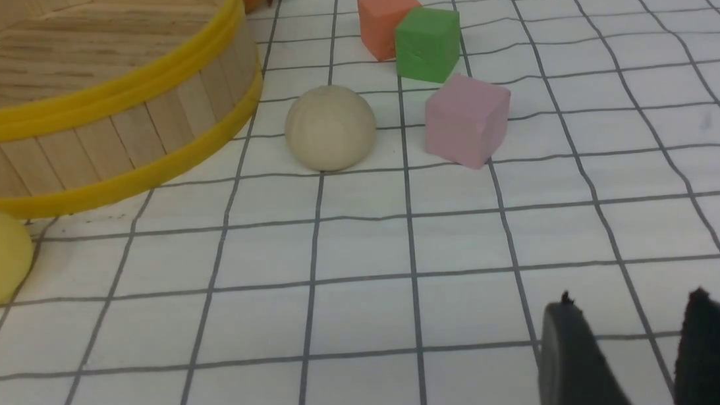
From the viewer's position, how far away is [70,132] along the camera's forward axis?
0.299 metres

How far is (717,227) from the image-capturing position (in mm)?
272

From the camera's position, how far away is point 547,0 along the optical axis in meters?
0.461

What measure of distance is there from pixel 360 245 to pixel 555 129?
14.0 cm

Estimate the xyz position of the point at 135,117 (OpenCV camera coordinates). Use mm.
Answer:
(-113, -43, 311)

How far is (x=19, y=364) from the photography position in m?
0.257

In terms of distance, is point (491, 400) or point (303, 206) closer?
point (491, 400)

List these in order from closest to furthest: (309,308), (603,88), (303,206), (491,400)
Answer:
(491,400)
(309,308)
(303,206)
(603,88)

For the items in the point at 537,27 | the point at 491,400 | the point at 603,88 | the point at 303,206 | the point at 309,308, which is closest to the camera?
the point at 491,400

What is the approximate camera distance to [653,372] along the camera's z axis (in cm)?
22.5

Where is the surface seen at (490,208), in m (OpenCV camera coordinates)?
(0.066, 0.003, 0.299)

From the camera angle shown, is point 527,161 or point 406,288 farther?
point 527,161

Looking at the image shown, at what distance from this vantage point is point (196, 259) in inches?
11.51

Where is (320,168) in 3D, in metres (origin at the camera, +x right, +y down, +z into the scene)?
(-0.021, -0.019, 0.326)

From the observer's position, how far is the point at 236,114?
0.366m

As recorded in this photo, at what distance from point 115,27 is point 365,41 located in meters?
0.173

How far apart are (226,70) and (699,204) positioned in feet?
0.851

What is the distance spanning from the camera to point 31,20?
0.446 meters

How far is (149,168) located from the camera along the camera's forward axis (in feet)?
1.085

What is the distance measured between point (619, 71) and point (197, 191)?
27.1 centimetres

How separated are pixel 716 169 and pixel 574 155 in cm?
7.1

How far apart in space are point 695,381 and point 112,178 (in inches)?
11.56

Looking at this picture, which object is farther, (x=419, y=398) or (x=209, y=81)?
(x=209, y=81)
